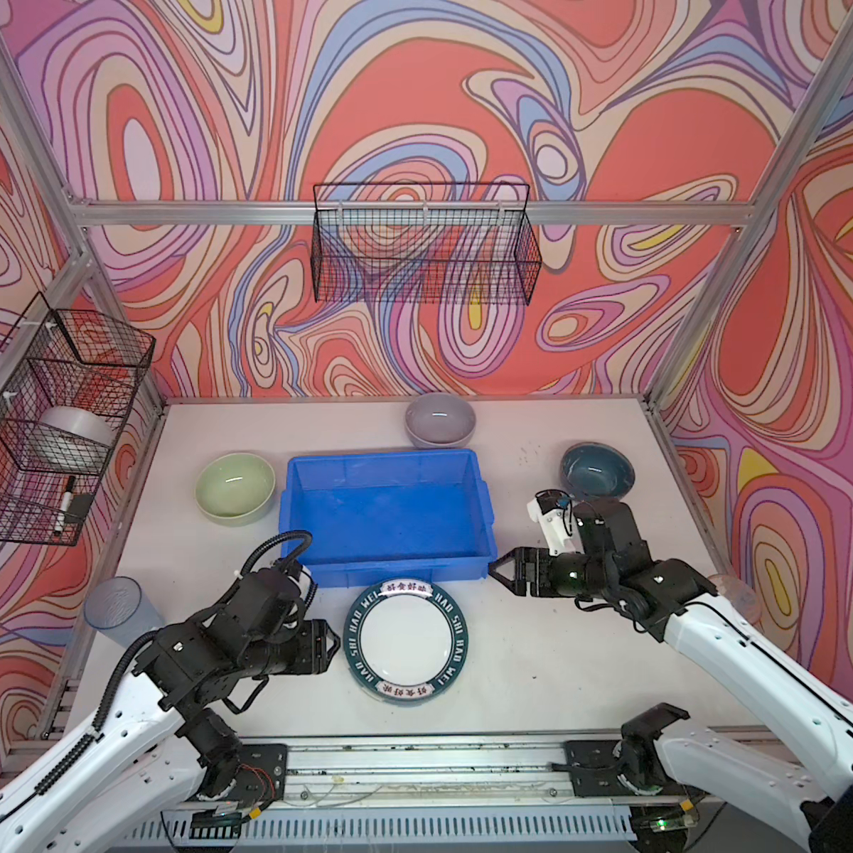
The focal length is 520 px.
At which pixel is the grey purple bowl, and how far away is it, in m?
(442, 420), 1.158 m
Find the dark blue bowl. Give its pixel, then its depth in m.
(586, 466), 1.075 m
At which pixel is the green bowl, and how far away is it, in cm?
(232, 488), 105.3 cm
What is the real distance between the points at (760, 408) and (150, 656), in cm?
103.2
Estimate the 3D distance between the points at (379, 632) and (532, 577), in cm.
28.8
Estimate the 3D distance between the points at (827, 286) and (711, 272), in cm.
26.4
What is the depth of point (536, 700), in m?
0.832
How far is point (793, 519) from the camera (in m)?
0.854
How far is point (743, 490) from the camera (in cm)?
98.4
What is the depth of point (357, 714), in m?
0.805
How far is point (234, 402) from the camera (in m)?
1.278
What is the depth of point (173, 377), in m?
1.224
